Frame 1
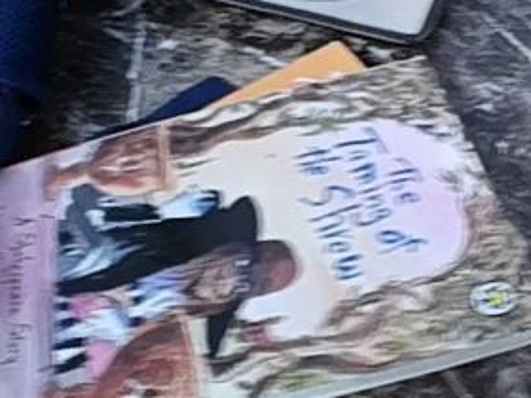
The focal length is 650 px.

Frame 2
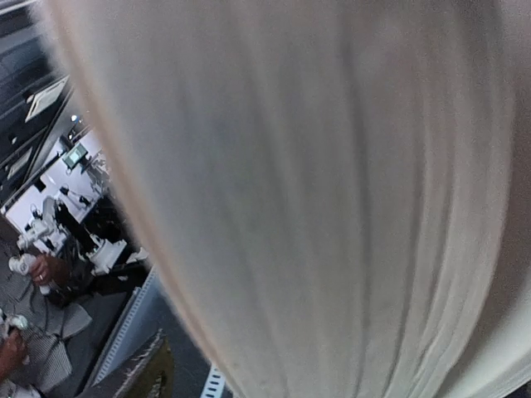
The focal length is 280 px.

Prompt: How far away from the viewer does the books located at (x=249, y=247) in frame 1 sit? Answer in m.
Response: approximately 0.226 meters

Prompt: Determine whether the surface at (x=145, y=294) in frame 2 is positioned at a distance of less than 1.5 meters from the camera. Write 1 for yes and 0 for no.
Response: 1

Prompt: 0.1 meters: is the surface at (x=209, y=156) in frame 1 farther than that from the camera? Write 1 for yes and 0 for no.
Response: 1

